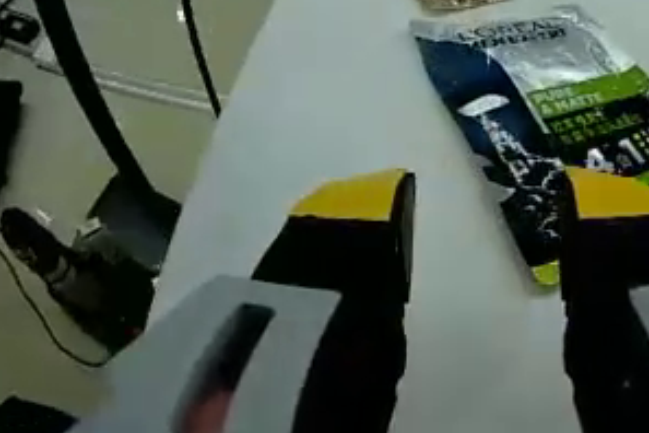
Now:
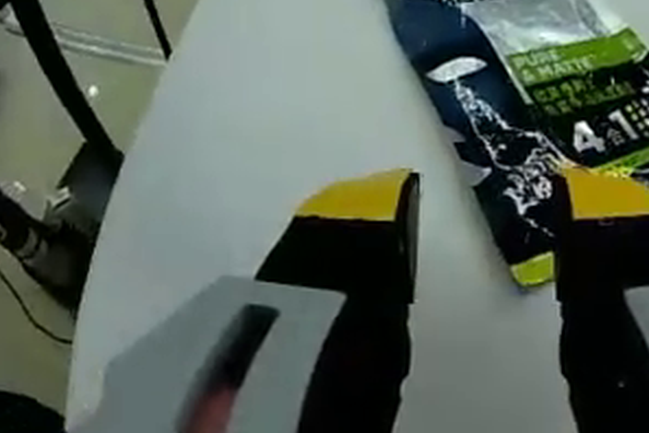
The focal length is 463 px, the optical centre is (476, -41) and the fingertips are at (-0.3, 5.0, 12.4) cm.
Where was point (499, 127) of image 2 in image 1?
[521, 154]
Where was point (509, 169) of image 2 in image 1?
[531, 189]
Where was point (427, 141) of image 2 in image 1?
[457, 166]
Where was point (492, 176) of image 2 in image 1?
[516, 195]
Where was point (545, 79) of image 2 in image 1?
[561, 112]
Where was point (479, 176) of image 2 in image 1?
[505, 194]
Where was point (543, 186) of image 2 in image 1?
[559, 204]
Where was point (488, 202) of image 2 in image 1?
[512, 217]
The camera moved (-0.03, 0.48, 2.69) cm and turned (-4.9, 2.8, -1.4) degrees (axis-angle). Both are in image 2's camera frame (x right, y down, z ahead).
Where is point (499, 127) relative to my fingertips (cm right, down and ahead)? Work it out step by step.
Match in image 1: (521, 154)
Lens distortion: too large to triangulate
Estimated depth: about 16.0 cm
Right of the camera: about 0.8 cm
Down from the camera: about 6.1 cm
Offset = (right, down, depth) - fingertips = (0.8, 6.1, 16.0) - (-0.3, 5.0, 12.4) = (1.1, 1.1, 3.6) cm
Between the fingers? no
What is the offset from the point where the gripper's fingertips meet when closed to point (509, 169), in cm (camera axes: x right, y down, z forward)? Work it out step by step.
Match in image 1: (531, 189)
Lens distortion: too large to triangulate
Estimated depth: about 14.5 cm
Right of the camera: about 1.1 cm
Down from the camera: about 7.1 cm
Offset = (right, down, depth) - fingertips = (1.1, 7.1, 14.5) - (-0.3, 5.0, 12.4) = (1.4, 2.1, 2.1) cm
Between the fingers? no
